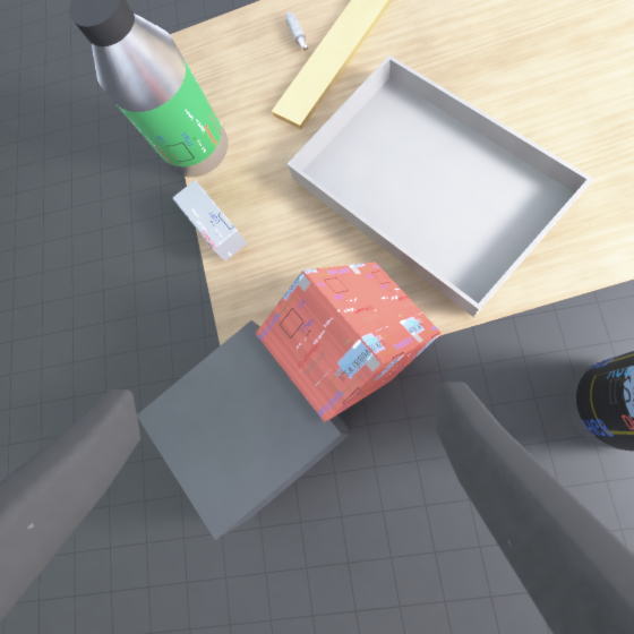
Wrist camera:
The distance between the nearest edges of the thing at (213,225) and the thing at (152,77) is 0.7 inches.
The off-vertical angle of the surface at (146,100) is 0°.
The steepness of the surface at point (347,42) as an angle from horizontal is 0°.
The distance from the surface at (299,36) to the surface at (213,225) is 7.0 inches.
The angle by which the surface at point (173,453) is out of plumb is 90°.
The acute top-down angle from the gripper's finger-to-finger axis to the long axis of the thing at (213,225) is 53°.
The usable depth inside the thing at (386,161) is 0.7 inches.
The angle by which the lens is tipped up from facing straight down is 17°.
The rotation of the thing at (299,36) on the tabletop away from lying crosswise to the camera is 69°.
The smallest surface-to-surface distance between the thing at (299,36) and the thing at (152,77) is 3.5 inches.
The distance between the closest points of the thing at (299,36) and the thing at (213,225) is 5.6 inches.
